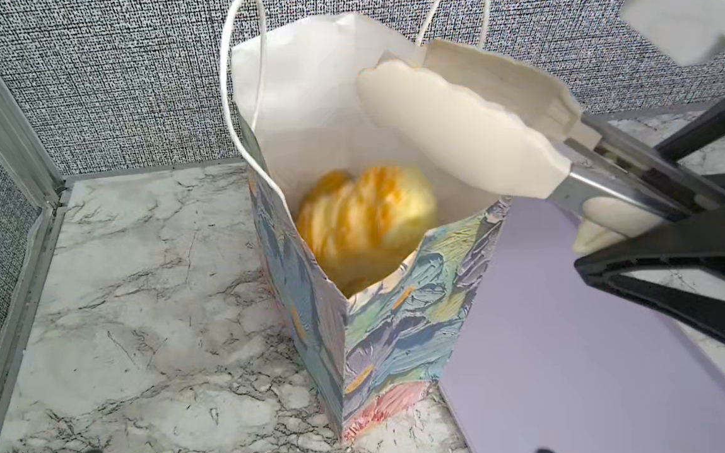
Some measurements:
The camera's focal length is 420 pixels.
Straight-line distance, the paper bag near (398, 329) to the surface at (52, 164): 58.6 centimeters.
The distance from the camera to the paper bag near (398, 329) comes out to 28.7 centimeters.
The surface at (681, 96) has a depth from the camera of 77.2 centimeters.
